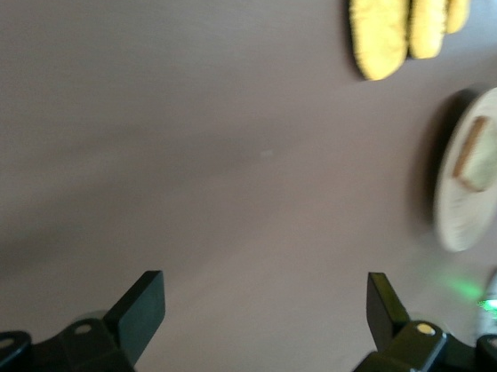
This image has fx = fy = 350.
| the mitts located at (409, 3) in-plane fingertip correction (cm) | right 15.2 / up 22.6 |
| depth of the mitts located at (409, 3) (cm) | 40.0 |
